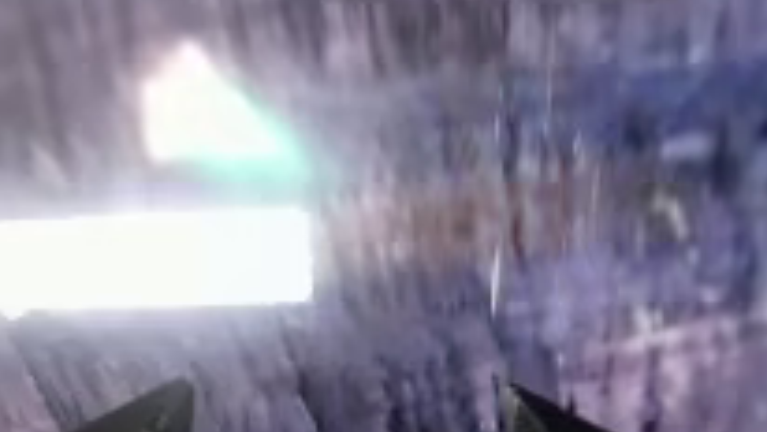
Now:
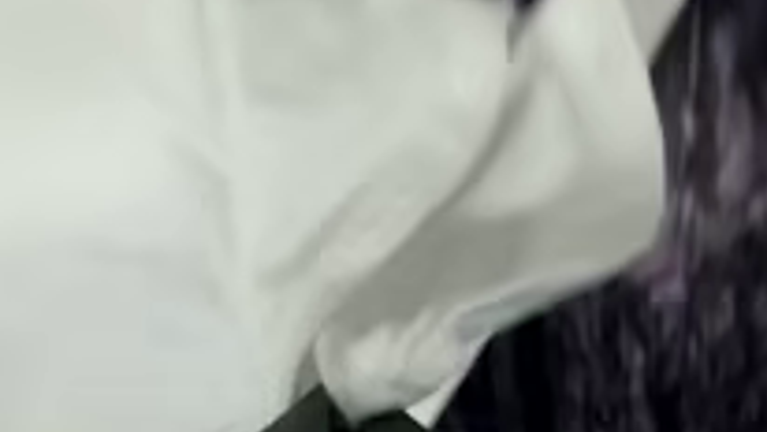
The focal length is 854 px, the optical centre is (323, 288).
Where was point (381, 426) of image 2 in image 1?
on the gripper
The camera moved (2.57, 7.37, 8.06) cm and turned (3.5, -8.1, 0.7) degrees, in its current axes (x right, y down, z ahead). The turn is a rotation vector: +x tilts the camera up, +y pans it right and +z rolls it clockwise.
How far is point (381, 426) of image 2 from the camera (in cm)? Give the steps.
Same point in image 1: it moves with the camera, so can't triangulate
Depth by eye ≈ 13.9 cm
